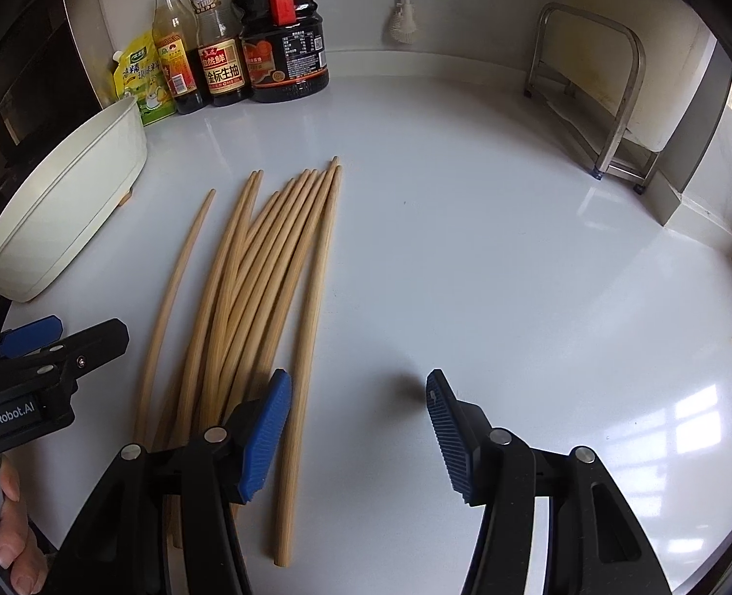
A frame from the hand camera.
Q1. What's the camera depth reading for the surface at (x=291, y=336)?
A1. About 5.5 inches

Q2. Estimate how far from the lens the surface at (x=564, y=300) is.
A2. About 5.8 inches

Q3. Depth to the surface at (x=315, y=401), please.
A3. About 4.9 inches

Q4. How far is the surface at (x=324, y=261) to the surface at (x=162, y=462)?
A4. About 4.9 inches

